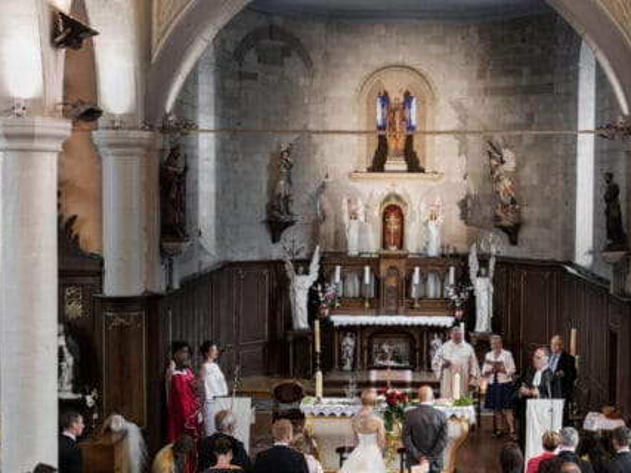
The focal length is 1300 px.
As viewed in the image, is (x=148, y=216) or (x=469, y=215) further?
(x=469, y=215)

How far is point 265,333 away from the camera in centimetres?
2423

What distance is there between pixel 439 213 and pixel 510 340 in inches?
109

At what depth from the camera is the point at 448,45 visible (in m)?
25.0

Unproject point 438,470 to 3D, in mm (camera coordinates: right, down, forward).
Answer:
(1215, 2322, 12788)

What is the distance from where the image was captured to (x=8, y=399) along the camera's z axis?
37.9ft

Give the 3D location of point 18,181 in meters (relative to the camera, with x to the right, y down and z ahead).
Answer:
(-2.56, -0.48, 11.45)

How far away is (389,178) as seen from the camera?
83.2ft

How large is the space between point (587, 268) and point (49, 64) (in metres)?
12.2

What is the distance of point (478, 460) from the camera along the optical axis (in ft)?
55.9

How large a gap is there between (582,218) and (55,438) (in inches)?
495

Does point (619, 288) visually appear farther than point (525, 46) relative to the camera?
No

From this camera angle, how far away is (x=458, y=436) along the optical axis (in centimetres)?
1511

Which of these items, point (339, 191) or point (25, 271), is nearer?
point (25, 271)

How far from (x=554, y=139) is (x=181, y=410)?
1040cm

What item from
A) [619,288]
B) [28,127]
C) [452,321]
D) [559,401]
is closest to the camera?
[28,127]

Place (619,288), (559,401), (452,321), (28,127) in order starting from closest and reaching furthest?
(28,127) < (559,401) < (619,288) < (452,321)

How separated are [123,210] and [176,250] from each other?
4.49 feet

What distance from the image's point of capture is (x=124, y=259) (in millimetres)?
17333

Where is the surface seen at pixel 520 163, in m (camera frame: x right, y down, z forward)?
(3.86, -1.38, 24.15)

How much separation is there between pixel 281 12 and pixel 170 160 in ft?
22.5

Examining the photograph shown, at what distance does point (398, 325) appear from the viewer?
23516 millimetres

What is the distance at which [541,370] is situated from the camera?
15796 mm
